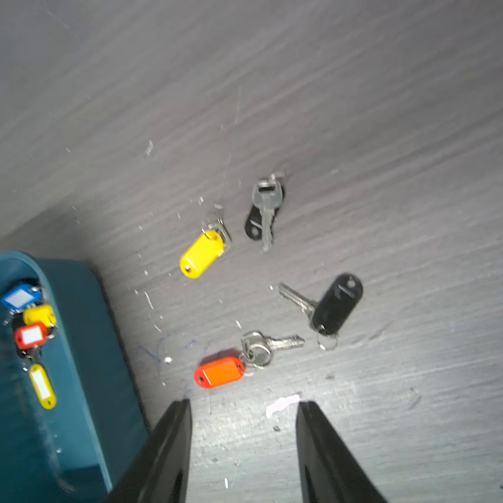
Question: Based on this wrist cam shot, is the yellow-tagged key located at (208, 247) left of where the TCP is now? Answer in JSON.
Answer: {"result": true}

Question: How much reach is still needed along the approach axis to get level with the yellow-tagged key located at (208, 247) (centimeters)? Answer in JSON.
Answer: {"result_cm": 16.2}

